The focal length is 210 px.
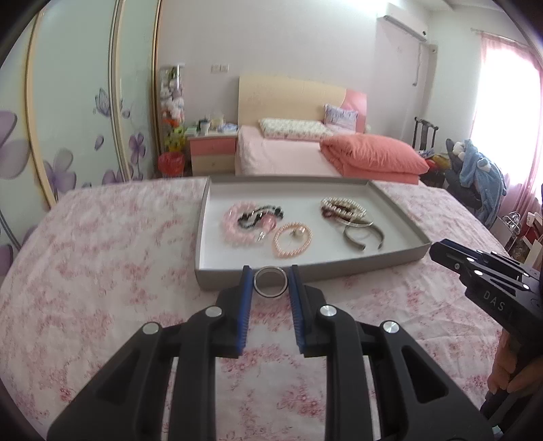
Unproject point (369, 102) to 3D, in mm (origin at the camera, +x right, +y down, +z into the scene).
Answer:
(1225, -1474, 2074)

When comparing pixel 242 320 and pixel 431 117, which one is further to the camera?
pixel 431 117

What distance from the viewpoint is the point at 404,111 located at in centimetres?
219.1

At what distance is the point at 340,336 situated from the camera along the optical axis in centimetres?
6.1

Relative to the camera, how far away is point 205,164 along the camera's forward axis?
6.130ft

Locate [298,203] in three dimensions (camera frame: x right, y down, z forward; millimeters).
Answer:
(47, -30, 352)

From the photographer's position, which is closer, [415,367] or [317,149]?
[415,367]

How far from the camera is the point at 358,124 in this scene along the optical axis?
210.8cm

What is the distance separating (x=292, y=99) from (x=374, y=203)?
6.397ft

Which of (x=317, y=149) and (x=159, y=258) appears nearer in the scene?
(x=159, y=258)

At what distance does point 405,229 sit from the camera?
0.303 meters

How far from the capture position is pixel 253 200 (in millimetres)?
350

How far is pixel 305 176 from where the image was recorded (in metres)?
0.377

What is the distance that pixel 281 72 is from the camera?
1.755 m

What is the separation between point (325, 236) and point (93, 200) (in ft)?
1.509

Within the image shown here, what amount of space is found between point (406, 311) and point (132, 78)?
6.458 feet

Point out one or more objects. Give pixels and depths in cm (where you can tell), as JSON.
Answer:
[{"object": "pink floral cloth", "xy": [102, 258], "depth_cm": 21.4}, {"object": "peach pearl bracelet", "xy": [293, 240]}, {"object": "pink nightstand", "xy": [212, 149], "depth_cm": 179.7}, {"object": "silver ring", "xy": [270, 287]}, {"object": "orange quilt", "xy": [370, 156], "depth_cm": 110.8}, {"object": "flowered wardrobe", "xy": [68, 118]}]

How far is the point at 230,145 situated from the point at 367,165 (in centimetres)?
122.1
